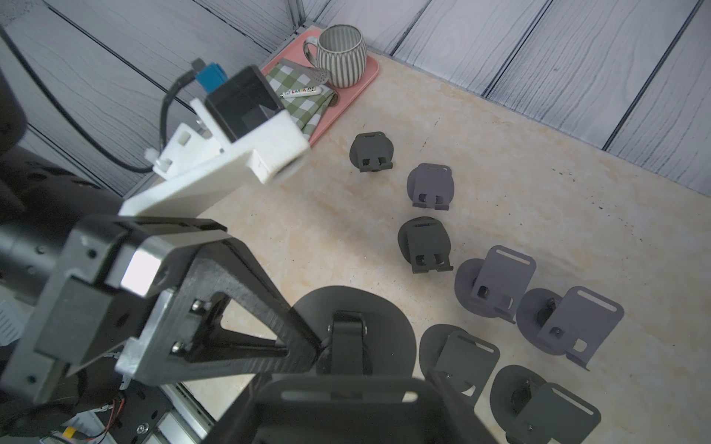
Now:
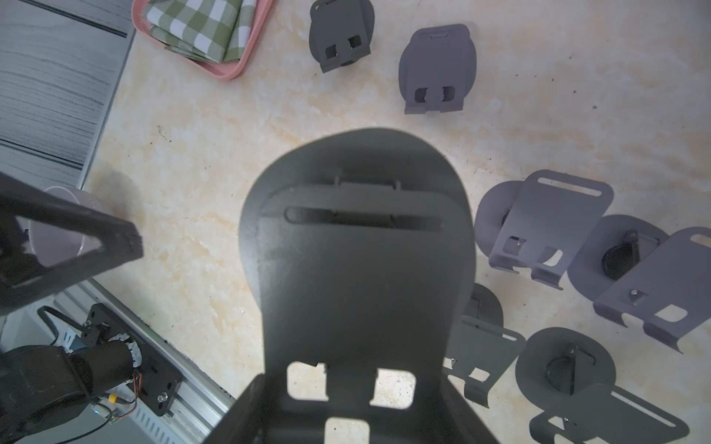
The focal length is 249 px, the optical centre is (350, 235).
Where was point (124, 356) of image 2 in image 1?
[113, 376]
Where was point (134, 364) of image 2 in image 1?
[121, 386]
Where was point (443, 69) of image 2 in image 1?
[436, 186]
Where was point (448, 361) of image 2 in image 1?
hidden
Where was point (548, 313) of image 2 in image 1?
[507, 354]
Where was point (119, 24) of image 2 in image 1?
hidden
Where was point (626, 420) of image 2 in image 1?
[564, 414]
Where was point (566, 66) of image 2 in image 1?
[503, 199]
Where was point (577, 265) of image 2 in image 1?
[521, 318]
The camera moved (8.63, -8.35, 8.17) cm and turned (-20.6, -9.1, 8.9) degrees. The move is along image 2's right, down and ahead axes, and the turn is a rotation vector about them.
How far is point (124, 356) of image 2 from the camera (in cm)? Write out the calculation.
In image 1: (113, 376)
Lens distortion: small, but non-square pixels can throw off triangulation
Depth ≈ 36.6 cm
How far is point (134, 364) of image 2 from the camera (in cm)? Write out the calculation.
In image 1: (121, 386)
Lens distortion: small, but non-square pixels can throw off triangulation
Depth ≈ 37.4 cm
